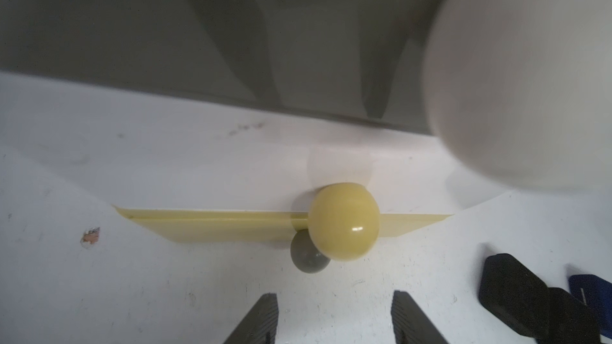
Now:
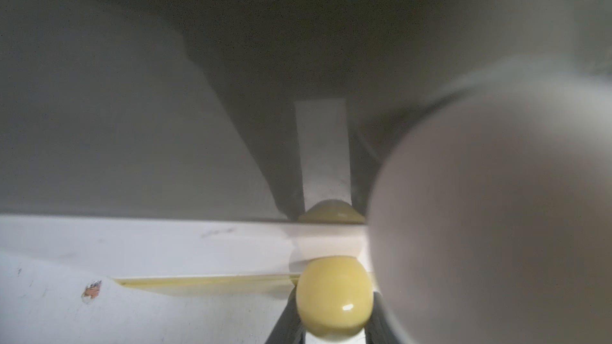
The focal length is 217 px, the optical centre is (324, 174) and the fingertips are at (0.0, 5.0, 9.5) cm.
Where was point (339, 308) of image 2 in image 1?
[350, 230]
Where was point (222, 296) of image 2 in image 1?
[224, 243]
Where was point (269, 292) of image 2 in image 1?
[270, 240]
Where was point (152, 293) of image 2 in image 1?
[156, 235]
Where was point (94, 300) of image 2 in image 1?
[94, 245]
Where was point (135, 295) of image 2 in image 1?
[137, 240]
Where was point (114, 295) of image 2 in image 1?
[114, 241]
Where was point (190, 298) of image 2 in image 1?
[192, 245]
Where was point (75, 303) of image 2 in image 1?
[74, 248]
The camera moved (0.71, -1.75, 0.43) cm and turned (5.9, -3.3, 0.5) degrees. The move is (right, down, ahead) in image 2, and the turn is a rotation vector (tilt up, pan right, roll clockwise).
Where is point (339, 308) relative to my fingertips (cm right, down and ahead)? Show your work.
In image 1: (350, 230)
Lens distortion: small
With the camera's turn undone = (350, 230) rotated by (-5.9, 3.3, -0.5) degrees = (364, 255)
Parallax in y = 255 − 308 = -53 px
Pixels from centre = 255 − 174 = 81 px
Depth = (focal length × move down − pixels from centre × move ahead) / parallax = (217 × (-1.75) − 81 × 0.43) / (-53) = (-379.75 − 34.83) / (-53) = -414.58 / (-53) = 7.8 cm
Right of the camera ≈ 0.5 cm
Down from the camera ≈ 4.5 cm
Offset = (right, down, depth) − fingertips = (0.5, 4.5, 7.8) − (0.0, 5.0, 9.5) = (0.5, -0.5, -1.7) cm
Would closing now pinch that exact spot? maybe
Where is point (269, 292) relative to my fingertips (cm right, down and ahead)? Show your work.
In image 1: (270, 240)
Lens distortion: small, but non-square pixels can throw off triangulation
Estimated depth ≈ 17.0 cm
Right of the camera ≈ -4.4 cm
Down from the camera ≈ 8.7 cm
Offset = (right, down, depth) − fingertips = (-4.4, 8.7, 17.0) − (0.0, 5.0, 9.5) = (-4.4, 3.7, 7.5) cm
Would closing now pinch that exact spot? no
